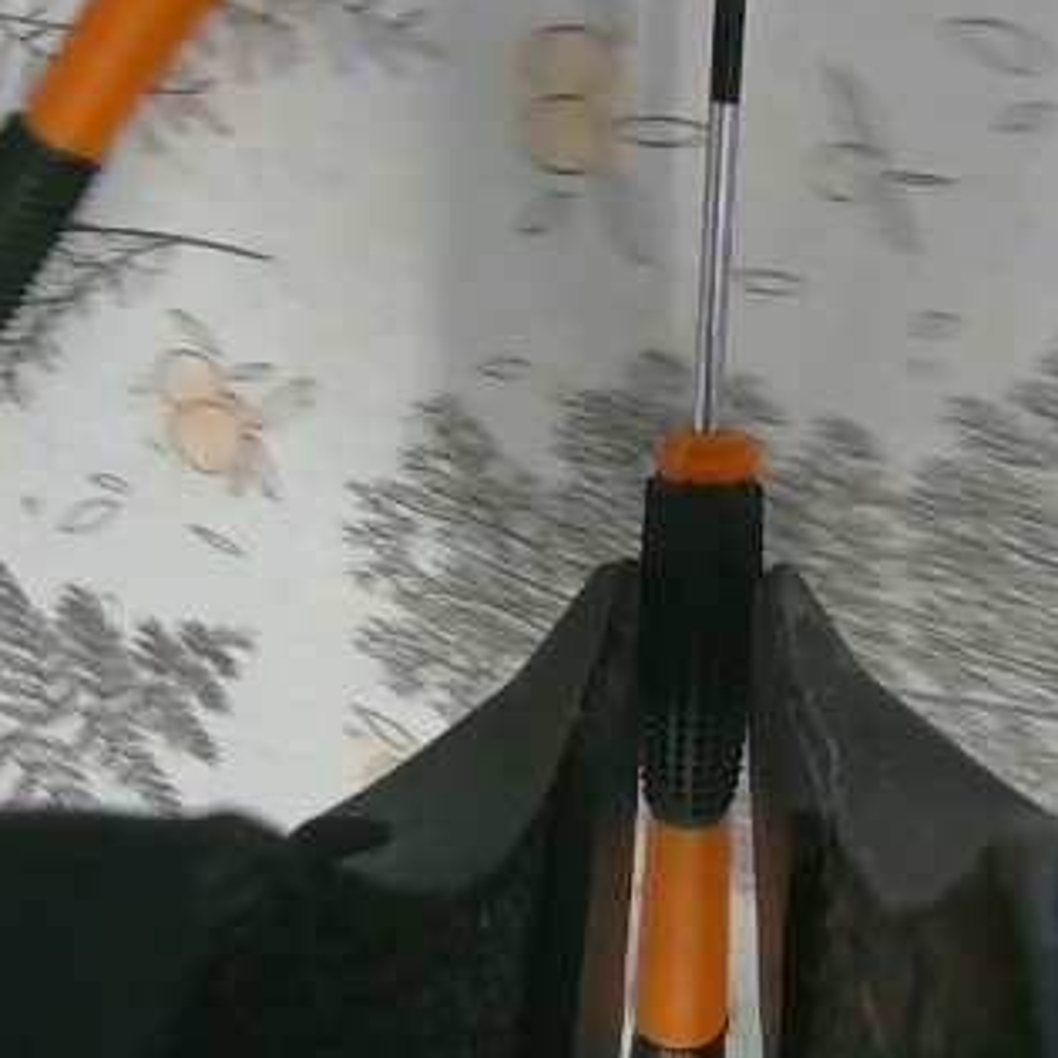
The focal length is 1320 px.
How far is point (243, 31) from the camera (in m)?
0.15
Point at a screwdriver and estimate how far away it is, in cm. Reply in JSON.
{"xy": [703, 525], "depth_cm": 14.0}
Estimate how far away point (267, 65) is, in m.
0.15
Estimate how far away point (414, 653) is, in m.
0.17
